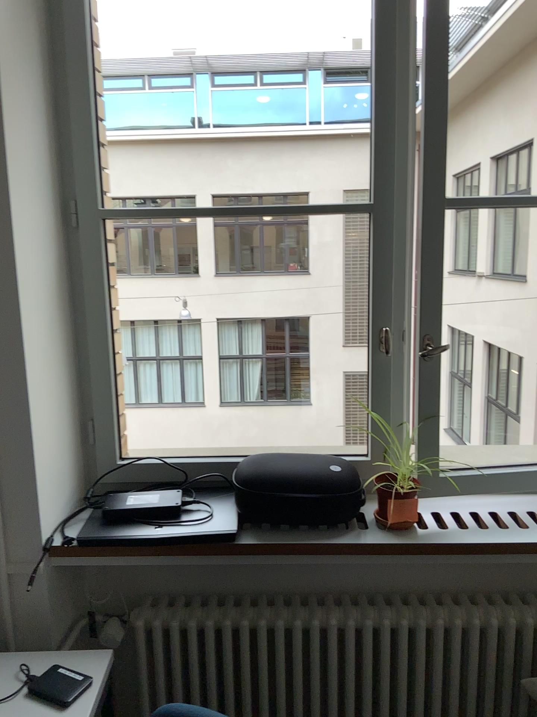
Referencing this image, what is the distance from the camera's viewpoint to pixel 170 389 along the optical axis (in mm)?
4133

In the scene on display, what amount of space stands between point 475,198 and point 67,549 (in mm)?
2222

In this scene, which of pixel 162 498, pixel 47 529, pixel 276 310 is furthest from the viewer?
pixel 276 310

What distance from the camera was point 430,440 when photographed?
155 centimetres

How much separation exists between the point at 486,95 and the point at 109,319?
296 cm

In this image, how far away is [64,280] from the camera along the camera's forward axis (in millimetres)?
1600

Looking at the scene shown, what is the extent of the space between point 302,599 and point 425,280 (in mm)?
946

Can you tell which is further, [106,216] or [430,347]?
[106,216]

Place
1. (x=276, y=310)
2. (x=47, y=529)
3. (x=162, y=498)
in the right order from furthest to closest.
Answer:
(x=276, y=310) > (x=162, y=498) > (x=47, y=529)

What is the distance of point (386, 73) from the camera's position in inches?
60.4

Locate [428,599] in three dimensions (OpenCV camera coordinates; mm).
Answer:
(448, 694, 1662)

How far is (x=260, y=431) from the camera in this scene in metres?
3.81

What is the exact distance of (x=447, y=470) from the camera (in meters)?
1.67

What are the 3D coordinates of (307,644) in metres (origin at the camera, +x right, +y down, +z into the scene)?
(0.11, 0.82, 1.67)

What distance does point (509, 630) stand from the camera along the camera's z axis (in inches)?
62.3

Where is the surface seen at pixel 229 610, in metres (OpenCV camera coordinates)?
(-0.10, 0.70, 1.60)

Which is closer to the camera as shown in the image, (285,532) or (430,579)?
(285,532)

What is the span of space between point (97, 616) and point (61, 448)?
49 centimetres

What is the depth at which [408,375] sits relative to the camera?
159 centimetres

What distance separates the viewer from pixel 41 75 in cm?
148

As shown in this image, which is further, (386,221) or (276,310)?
(276,310)

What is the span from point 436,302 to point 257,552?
30.0 inches

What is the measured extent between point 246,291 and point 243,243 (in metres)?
0.41
